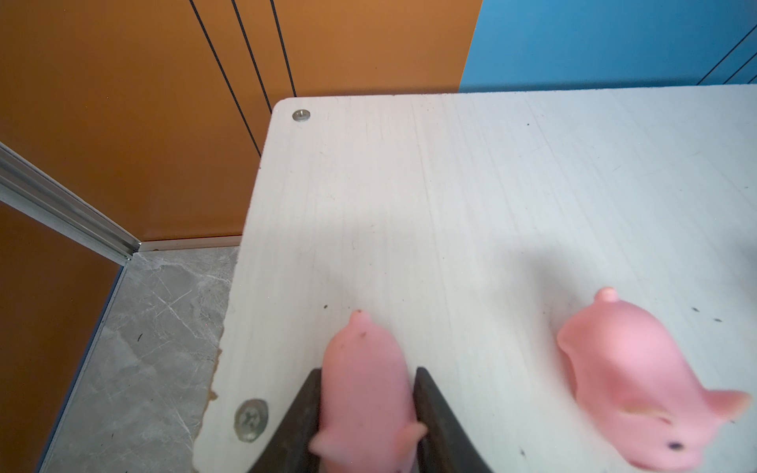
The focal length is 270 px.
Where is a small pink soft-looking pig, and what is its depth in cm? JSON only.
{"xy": [658, 416], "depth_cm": 7.2}
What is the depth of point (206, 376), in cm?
41.5
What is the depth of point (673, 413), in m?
0.072
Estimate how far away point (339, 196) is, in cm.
14.4
